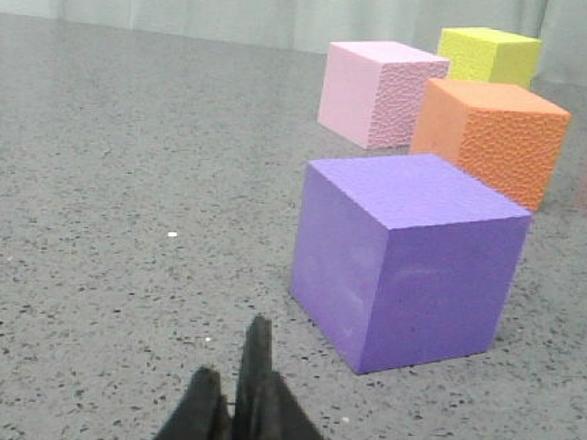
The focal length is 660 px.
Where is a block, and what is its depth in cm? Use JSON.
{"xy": [408, 249], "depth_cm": 22.0}
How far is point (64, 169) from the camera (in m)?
0.382
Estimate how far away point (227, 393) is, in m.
0.230
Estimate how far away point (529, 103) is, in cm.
37.5
